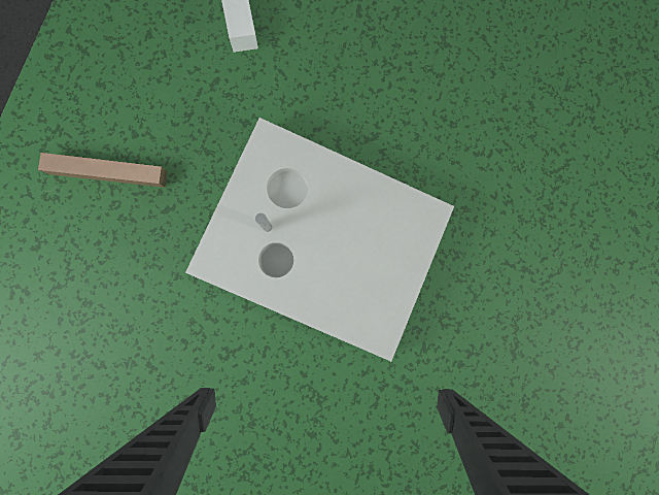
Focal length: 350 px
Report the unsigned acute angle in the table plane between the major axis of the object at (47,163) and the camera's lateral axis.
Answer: Approximately 6 deg.
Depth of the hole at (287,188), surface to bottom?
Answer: Approximately 13 mm.
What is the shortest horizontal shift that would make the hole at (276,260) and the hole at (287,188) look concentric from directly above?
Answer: Approximately 72 mm.
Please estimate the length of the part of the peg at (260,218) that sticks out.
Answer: Approximately 56 mm.
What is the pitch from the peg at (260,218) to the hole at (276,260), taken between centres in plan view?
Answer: Approximately 33 mm.
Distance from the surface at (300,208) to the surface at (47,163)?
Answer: Approximately 255 mm.
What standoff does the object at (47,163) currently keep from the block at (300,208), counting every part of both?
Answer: Approximately 67 mm.
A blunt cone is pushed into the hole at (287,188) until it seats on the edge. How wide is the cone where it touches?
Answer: Approximately 41 mm.
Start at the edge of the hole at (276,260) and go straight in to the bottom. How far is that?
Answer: Approximately 28 mm.
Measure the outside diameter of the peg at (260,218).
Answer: Approximately 9 mm.
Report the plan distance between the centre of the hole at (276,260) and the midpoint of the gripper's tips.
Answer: Approximately 76 mm.
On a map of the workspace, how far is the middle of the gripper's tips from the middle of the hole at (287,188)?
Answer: Approximately 140 mm.
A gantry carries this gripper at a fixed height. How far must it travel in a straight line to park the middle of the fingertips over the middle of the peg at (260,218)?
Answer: Approximately 108 mm.
